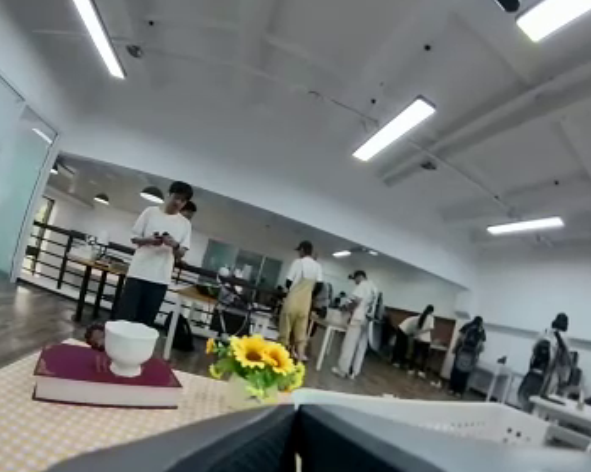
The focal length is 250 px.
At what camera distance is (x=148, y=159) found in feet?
11.286

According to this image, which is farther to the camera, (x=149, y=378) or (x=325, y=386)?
(x=325, y=386)

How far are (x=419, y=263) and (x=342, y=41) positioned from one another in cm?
368.1

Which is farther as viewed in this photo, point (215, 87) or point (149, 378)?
point (215, 87)

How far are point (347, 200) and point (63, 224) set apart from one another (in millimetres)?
6272

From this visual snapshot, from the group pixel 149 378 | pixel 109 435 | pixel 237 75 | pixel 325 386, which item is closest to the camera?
pixel 109 435

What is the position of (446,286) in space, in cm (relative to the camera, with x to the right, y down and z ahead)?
(359.4, 112.1, 551.2)

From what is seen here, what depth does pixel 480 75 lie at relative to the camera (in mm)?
2140

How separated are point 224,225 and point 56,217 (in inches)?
162.00

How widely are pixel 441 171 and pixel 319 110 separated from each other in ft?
6.722

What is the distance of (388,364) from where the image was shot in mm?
4832

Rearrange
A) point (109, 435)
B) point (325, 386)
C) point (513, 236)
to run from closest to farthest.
point (109, 435) < point (325, 386) < point (513, 236)

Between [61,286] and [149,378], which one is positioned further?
[61,286]

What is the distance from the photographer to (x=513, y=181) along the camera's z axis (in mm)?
3139

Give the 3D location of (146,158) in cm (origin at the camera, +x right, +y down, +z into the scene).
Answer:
(-216.3, -120.1, 343.4)

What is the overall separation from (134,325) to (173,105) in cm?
421.6

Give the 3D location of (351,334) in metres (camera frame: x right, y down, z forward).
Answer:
(0.793, 1.361, 3.353)

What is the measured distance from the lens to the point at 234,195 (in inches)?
145.91

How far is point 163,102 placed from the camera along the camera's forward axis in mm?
3625

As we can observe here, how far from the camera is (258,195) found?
3.807m

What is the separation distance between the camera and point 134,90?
351.1 centimetres

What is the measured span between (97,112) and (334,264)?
5258 mm

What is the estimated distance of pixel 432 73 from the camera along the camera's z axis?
2384mm
